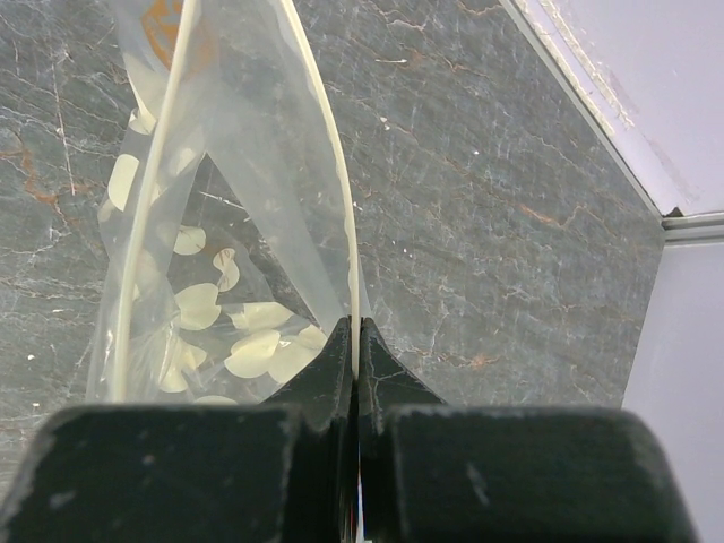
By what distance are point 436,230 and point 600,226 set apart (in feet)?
0.894

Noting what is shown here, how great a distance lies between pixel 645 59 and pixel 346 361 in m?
0.568

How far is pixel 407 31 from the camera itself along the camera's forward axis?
0.385 m

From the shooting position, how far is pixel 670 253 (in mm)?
657

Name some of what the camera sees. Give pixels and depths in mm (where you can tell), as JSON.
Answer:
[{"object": "zipper", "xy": [342, 170]}, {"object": "zip-top bag", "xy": [215, 226], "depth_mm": 278}]

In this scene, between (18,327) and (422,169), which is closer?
(18,327)

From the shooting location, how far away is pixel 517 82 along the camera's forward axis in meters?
0.465

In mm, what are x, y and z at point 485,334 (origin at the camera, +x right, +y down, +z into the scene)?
(121, 60, 429)

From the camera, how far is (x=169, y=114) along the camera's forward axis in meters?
0.259

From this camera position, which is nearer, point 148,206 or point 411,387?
point 411,387

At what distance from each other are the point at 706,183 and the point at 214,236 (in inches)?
25.92

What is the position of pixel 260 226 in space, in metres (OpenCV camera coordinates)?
(-0.066, -0.030, 0.289)

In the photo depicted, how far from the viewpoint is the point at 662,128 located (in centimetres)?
55.7

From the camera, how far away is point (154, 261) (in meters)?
0.265

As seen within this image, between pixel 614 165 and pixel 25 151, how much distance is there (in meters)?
0.612

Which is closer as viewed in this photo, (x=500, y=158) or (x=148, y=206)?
(x=148, y=206)

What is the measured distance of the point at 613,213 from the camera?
562mm

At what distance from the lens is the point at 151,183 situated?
262 millimetres
